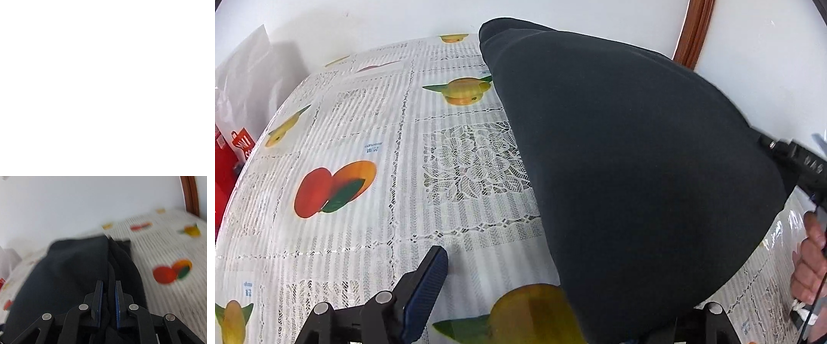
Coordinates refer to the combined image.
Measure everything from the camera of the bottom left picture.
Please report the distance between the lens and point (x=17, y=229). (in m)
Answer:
0.500 m
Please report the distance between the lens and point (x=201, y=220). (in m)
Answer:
0.291 m
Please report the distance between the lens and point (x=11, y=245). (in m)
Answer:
0.547 m
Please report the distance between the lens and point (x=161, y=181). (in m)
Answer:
0.400 m
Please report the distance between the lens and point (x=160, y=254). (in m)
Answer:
0.260 m
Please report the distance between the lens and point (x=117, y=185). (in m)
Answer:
0.419 m
